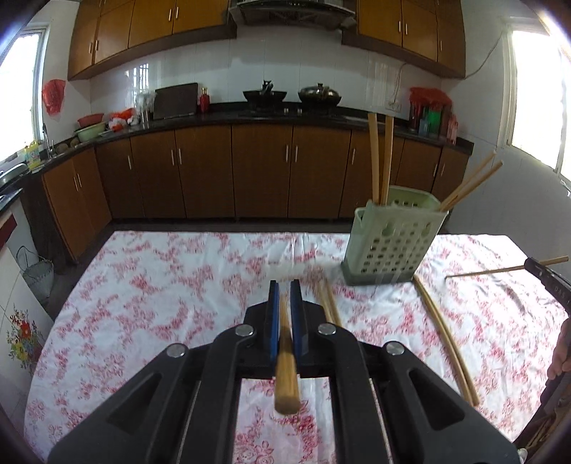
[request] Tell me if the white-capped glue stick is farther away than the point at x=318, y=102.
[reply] not in this picture
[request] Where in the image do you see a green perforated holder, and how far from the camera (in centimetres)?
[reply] x=389, y=246, 28.8 cm
